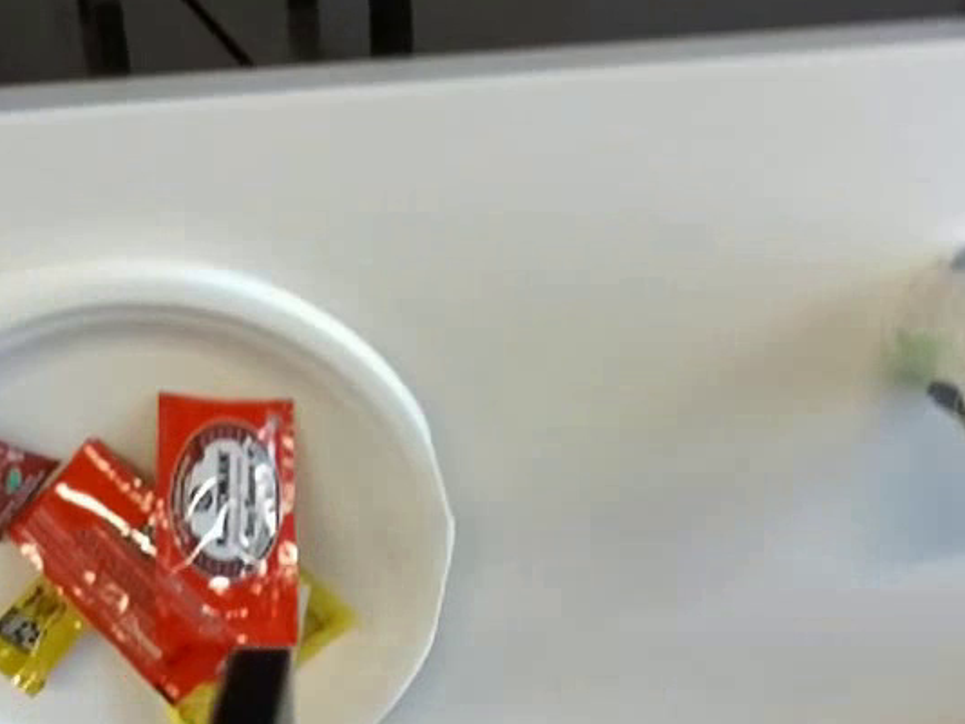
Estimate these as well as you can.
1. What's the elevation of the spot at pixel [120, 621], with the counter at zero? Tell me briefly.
It's 2.6 cm up.
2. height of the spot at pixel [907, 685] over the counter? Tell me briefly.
It's 0.0 cm up.
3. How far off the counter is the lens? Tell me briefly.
It's 41.4 cm up.
